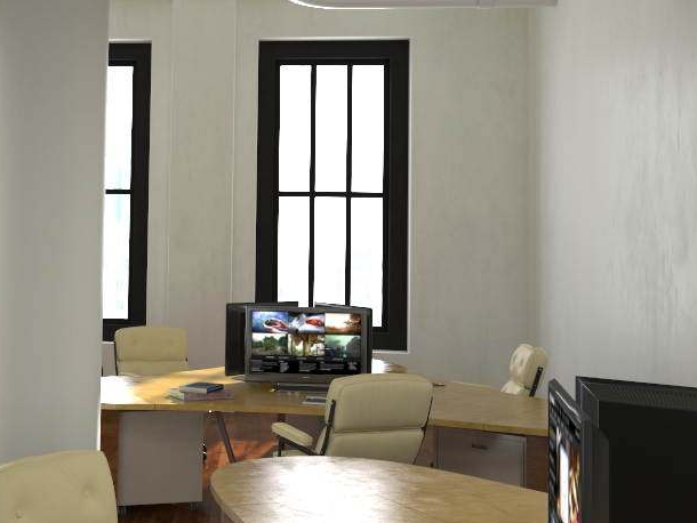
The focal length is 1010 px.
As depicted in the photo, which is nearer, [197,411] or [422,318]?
[197,411]

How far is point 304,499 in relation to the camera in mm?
3877

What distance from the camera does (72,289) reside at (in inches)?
166

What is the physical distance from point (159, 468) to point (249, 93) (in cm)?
546

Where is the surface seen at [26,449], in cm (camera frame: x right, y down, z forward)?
(-134, 80, 415)

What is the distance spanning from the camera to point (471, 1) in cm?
992

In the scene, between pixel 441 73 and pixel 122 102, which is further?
pixel 122 102

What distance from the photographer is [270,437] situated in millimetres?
9238

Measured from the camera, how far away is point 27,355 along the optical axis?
4.15 metres

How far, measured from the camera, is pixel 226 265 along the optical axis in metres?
10.6

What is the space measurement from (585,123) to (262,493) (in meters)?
6.09

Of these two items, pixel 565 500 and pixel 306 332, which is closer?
pixel 565 500

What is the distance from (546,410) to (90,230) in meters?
3.37

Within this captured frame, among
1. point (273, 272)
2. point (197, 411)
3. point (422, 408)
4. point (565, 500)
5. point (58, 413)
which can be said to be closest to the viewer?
point (565, 500)

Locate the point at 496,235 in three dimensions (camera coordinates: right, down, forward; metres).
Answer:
(1.47, -0.28, 11.04)

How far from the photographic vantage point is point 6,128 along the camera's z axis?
417 centimetres

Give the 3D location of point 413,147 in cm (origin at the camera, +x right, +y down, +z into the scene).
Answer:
(65, -119, 1096)

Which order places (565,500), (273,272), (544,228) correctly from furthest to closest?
(273,272)
(544,228)
(565,500)

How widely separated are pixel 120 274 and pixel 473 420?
12260 mm

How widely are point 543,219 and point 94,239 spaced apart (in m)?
6.82

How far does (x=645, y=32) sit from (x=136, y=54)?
17.6 feet

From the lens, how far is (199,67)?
34.6ft

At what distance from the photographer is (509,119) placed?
36.2 feet
